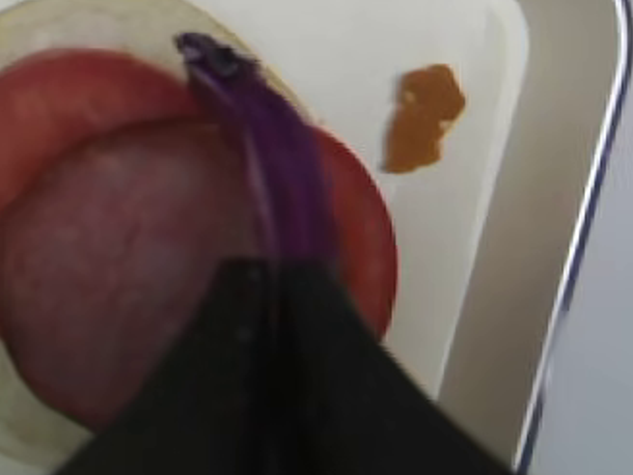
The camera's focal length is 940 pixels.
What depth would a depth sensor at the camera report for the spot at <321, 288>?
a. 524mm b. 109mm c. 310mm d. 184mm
b
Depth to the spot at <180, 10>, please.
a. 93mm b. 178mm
b
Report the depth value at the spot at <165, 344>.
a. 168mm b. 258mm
a
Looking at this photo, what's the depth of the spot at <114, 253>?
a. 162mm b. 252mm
a
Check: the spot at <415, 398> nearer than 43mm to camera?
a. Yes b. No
b
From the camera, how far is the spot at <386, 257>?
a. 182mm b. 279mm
a
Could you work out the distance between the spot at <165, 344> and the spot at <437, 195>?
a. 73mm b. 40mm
a
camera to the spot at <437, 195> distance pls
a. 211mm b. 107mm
a
